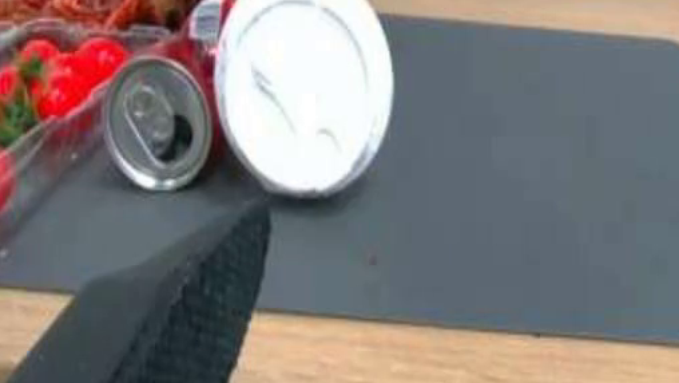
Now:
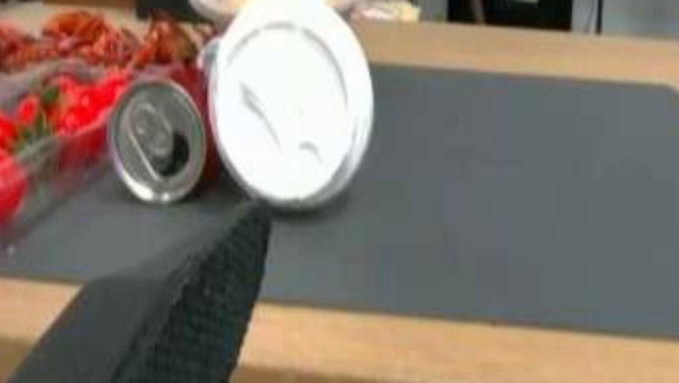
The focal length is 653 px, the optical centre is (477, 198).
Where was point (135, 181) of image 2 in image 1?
[134, 169]
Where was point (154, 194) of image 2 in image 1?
[155, 182]
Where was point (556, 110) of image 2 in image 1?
[564, 70]
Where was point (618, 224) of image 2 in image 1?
[647, 210]
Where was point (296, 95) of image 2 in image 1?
[311, 79]
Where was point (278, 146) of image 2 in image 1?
[293, 133]
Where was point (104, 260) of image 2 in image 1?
[107, 262]
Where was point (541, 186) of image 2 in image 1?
[563, 165]
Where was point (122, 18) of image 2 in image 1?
out of view
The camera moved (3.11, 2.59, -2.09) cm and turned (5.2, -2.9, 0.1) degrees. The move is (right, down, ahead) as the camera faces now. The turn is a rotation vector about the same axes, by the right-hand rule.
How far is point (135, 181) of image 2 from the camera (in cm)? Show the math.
Match in image 1: (134, 169)
Lens distortion: small, but non-square pixels can throw off triangulation
Depth by eye ≈ 35.8 cm
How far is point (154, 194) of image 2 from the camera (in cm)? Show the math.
Match in image 1: (155, 182)
Lens distortion: small
Corrected for the turn = (155, 182) rotated by (-5.2, 2.9, -0.1) degrees = (195, 242)
Shift in y = 242 − 194 = 48 px
Pixels from centre = 242 − 198 = 44 px
Depth = (focal length × move down − pixels from centre × move ahead) / shift = (653 × 2.59 − 44 × (-2.09)) / 48 = (1691.27 − (-91.96)) / 48 = 1783.23 / 48 = 37.2 cm
